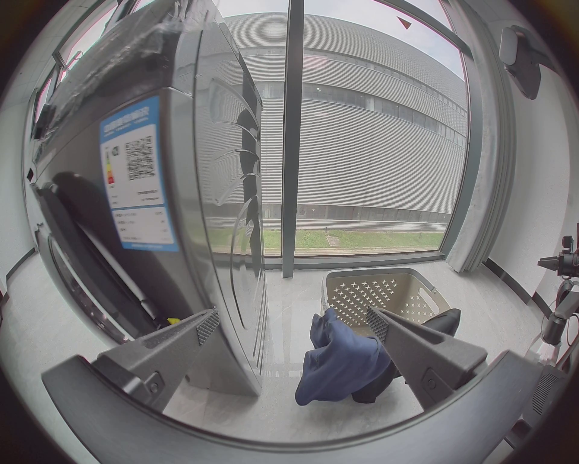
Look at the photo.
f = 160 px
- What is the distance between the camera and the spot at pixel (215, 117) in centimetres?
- about 12.4 centimetres
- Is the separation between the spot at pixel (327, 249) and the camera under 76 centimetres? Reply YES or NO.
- NO
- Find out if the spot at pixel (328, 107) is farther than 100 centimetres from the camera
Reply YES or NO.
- NO
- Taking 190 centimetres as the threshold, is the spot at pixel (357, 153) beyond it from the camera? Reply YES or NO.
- NO
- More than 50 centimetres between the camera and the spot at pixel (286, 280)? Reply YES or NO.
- YES
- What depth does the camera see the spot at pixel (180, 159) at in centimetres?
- about 8.7 centimetres
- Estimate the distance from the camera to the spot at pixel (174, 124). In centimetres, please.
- about 7.4 centimetres
